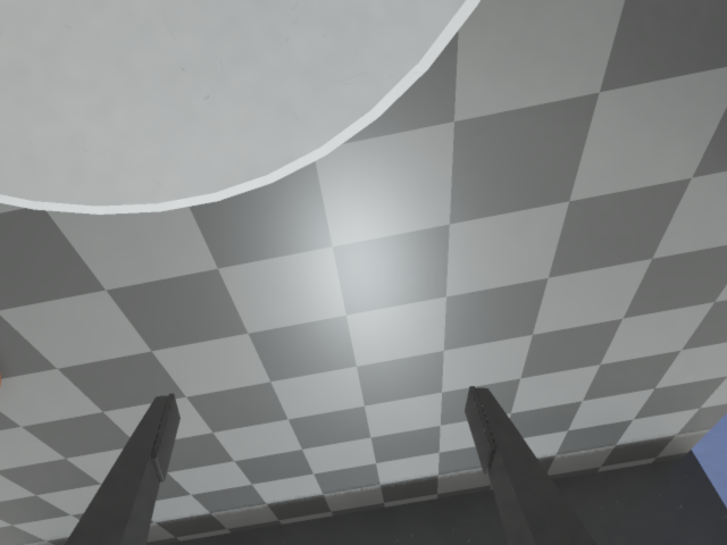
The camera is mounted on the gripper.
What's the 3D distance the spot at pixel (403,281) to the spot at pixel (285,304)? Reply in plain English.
About 2.4 inches apart.
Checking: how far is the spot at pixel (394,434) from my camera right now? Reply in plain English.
Around 15.6 inches.
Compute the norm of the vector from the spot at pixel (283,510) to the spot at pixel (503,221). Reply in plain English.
Around 15.0 inches, point to point.
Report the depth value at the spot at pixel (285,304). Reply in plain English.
That's 10.2 inches.
